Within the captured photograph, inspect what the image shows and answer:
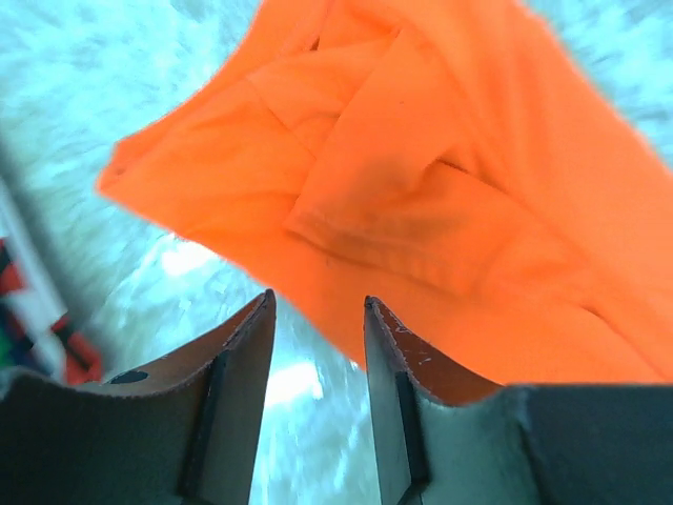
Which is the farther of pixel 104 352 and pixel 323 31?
pixel 104 352

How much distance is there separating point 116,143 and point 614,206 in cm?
27.2

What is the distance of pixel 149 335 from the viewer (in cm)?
23.4

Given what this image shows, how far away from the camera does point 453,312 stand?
0.750 ft

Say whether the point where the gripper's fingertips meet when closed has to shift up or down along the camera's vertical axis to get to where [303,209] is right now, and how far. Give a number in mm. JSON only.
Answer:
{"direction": "up", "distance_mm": 42}

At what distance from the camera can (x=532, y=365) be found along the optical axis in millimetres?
228

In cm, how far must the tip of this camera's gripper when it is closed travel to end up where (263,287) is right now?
9.1

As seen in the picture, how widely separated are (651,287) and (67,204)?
1.070 ft

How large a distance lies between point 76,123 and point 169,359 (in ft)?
0.617

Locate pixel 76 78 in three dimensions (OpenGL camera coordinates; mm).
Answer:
(-135, 92, -212)

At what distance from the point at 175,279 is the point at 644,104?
279mm

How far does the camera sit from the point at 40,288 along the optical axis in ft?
0.675

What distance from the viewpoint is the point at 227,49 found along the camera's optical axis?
0.700 feet

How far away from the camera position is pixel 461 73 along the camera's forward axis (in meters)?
0.210

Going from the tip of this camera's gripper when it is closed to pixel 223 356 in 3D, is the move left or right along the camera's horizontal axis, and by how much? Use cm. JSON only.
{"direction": "left", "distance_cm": 1.8}

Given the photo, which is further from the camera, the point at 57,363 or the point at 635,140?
the point at 635,140

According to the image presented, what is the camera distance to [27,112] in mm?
214

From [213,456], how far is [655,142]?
0.275 metres

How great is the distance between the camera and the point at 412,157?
215 mm

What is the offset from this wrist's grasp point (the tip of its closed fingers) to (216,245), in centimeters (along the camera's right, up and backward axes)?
(-5.8, 2.3, -7.3)

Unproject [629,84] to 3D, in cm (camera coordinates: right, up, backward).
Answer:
(16.3, 9.4, -22.5)

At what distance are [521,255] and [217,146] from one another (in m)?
0.171

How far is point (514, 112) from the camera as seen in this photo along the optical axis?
0.213 meters

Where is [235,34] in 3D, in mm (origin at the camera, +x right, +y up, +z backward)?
(-52, 115, -212)
